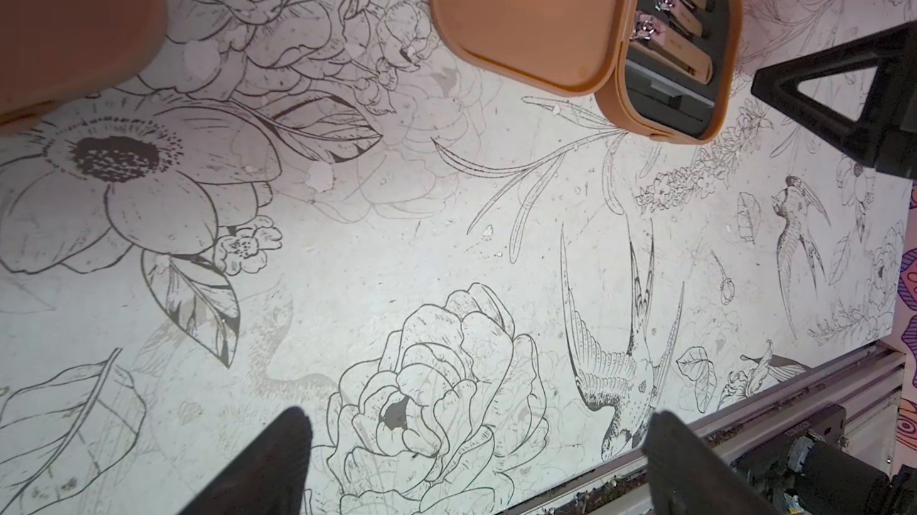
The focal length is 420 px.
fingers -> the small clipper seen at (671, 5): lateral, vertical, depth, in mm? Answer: right: 115 mm / up: 70 mm / forward: 214 mm
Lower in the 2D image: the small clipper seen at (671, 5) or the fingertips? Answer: the fingertips
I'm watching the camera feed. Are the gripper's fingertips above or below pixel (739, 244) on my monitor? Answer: below
